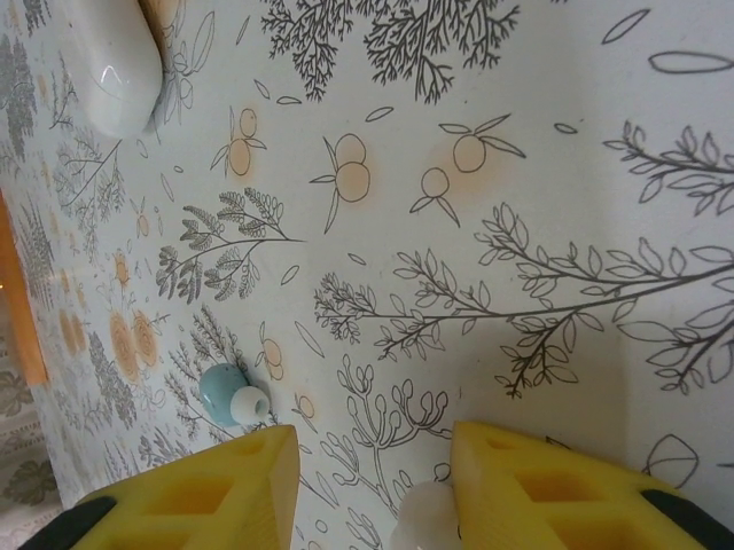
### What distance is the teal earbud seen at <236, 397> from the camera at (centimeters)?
The teal earbud seen at <236, 397> sits about 14cm away.

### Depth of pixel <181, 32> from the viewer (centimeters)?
Roughly 14cm from the viewpoint.

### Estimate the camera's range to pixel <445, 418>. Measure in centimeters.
It's about 10cm away.

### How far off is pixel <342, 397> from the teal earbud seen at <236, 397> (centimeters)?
Approximately 4cm.

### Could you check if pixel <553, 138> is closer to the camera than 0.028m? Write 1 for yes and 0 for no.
0

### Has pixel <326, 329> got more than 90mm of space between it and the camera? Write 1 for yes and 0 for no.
1

